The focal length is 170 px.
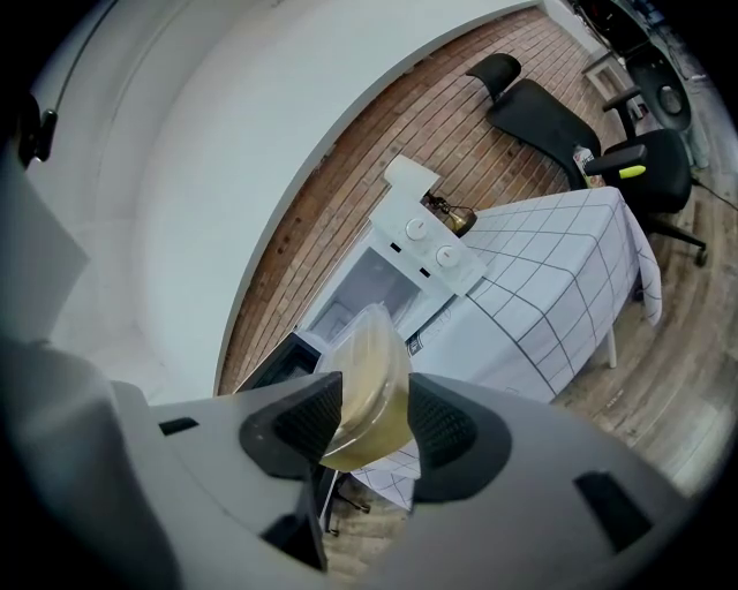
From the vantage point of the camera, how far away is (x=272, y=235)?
0.84m

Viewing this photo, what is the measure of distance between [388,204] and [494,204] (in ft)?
2.32

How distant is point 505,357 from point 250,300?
1.24 metres

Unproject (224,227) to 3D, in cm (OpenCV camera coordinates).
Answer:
(-76.4, -32.5, 70.7)

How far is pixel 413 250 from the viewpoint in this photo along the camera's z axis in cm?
31.3

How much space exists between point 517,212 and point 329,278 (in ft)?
1.65

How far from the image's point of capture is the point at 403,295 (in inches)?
21.94

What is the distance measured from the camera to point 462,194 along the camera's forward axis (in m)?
0.68

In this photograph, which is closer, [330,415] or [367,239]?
[330,415]

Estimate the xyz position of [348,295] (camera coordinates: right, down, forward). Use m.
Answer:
(-0.095, 0.019, 0.680)

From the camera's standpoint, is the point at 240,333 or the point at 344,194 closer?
the point at 344,194

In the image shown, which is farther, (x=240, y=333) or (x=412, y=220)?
(x=240, y=333)

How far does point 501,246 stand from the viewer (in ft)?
1.11

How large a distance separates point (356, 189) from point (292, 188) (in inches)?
11.42

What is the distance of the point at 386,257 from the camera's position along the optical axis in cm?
35.6

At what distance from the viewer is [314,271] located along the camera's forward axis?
0.88 meters

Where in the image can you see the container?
[370, 387]

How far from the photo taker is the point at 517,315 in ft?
0.67
